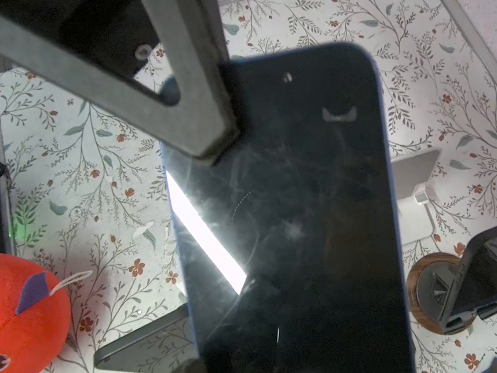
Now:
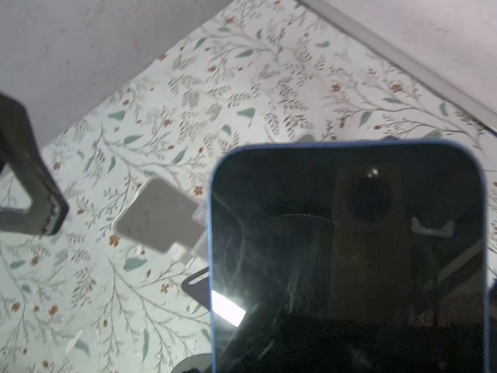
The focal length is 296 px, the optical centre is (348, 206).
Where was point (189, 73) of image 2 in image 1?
[311, 18]
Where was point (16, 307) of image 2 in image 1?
[95, 173]
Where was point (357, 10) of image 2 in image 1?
[490, 30]
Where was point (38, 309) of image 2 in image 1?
[115, 185]
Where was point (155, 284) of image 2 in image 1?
hidden
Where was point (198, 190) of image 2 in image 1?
hidden
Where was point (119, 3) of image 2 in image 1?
out of view
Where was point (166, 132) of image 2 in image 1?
hidden
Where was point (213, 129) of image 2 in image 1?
hidden
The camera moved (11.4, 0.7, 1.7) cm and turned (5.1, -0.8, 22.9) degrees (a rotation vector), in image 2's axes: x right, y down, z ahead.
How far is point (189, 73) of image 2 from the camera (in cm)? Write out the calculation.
Same point in image 1: (311, 18)
Lens distortion: small, but non-square pixels can throw off triangulation
Depth ≈ 50.2 cm
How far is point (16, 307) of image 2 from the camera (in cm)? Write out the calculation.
Same point in image 1: (95, 173)
Lens distortion: small, but non-square pixels can throw off triangulation
Depth ≈ 38.7 cm
